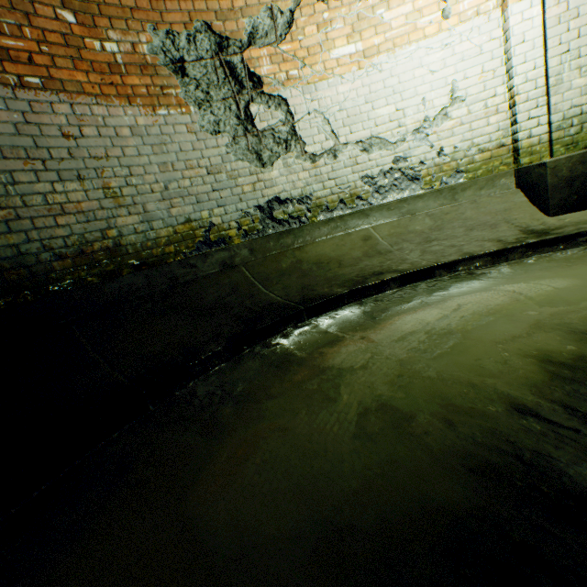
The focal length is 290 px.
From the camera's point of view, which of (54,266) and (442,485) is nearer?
(442,485)

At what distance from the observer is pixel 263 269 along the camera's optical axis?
333 centimetres

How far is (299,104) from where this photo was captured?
354 centimetres

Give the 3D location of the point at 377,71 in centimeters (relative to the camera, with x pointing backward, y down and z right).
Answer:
(-347, -262, 99)

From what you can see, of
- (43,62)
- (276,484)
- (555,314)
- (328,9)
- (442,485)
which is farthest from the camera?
(328,9)

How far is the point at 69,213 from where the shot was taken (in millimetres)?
2611

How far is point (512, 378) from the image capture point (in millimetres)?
1100

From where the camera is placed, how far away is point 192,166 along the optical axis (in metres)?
3.28

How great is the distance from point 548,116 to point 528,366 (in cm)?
369

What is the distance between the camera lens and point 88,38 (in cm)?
268

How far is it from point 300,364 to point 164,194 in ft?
8.28

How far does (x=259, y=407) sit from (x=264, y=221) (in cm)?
275

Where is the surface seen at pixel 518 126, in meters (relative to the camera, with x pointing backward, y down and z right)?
(-3.23, -1.84, 2.48)

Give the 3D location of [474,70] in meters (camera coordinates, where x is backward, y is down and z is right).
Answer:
(-3.33, -2.53, 2.06)

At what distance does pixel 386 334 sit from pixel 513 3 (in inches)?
148

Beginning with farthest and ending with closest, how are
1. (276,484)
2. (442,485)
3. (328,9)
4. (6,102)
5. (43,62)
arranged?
(328,9)
(43,62)
(6,102)
(276,484)
(442,485)

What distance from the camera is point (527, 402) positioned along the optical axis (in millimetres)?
972

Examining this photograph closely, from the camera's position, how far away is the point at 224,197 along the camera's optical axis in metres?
3.47

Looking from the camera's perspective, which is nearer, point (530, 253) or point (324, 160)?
point (530, 253)

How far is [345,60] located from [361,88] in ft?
1.18

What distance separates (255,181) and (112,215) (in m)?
1.61

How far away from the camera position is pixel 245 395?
1.49m

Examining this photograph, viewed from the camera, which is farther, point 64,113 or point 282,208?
point 282,208
